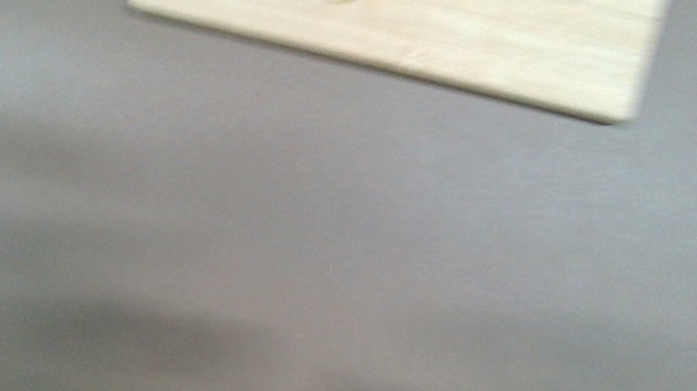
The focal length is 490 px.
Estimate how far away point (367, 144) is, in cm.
31.6
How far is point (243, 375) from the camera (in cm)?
32.9
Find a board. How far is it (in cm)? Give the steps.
Position in the image: (534, 14)
Opposite edges: (201, 24), (662, 24)
Span in pixels = 662 − 201 = 461 px
Actual span ≈ 28.4 cm
Depth = focal length × actual span ÷ span in pixels = 490 × 28.4 ÷ 461 = 30.2 cm
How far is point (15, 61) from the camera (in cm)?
31.5
